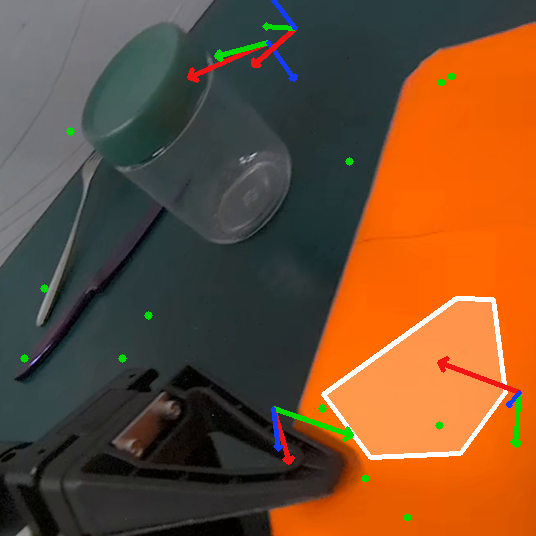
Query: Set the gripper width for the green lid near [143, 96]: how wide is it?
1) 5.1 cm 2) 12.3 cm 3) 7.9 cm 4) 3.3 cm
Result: 3) 7.9 cm
